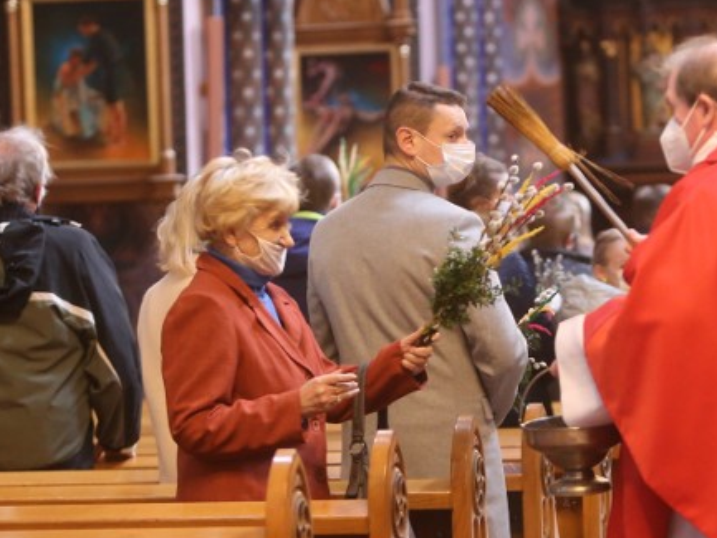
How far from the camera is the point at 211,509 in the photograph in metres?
5.01

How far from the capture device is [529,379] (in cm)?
639

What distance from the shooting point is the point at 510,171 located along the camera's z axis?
5397 millimetres

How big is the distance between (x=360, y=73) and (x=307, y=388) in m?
10.4

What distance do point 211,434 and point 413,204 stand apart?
837 millimetres

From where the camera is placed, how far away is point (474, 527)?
5.14 m

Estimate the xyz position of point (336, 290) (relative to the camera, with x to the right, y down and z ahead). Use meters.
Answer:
(-0.05, 0.05, 5.52)

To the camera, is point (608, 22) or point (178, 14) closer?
point (178, 14)

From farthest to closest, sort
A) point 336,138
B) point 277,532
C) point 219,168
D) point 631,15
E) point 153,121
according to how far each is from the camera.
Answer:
point 631,15 > point 336,138 > point 153,121 > point 219,168 > point 277,532

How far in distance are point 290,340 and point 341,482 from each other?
3.26ft

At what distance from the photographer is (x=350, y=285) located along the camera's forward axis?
5.50 m

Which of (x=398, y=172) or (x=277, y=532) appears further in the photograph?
(x=398, y=172)

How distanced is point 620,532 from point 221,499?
110cm

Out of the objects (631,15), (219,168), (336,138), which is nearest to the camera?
(219,168)

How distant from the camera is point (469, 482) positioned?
16.6 ft

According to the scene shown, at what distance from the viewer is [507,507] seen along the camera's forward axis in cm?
570

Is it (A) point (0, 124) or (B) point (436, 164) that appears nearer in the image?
(B) point (436, 164)

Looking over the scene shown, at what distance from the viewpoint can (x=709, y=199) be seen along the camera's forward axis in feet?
14.4

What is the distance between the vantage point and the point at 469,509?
5.08 m

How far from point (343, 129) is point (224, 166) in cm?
996

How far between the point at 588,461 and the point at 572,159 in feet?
2.02

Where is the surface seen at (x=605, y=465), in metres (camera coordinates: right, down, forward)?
(0.73, 0.58, 6.81)

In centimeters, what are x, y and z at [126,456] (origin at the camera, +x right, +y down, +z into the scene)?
(-76, 61, 762)
